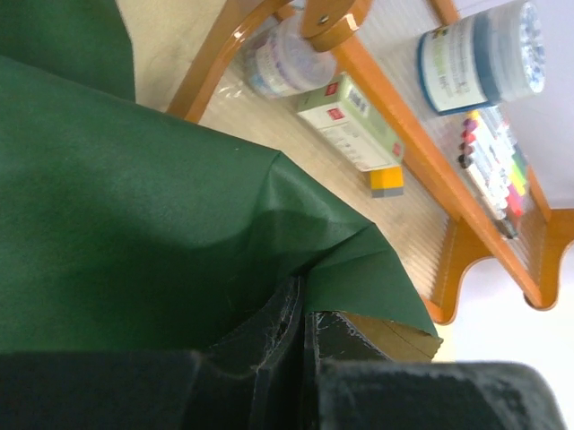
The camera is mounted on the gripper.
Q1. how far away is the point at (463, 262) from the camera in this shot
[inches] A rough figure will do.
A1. 23 inches

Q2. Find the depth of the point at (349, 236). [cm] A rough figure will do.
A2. 15 centimetres

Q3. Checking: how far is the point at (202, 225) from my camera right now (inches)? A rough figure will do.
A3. 6 inches

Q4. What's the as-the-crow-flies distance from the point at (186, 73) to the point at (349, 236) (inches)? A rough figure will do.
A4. 9 inches

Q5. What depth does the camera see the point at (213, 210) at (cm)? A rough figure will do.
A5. 15 centimetres

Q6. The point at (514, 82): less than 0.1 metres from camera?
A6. no

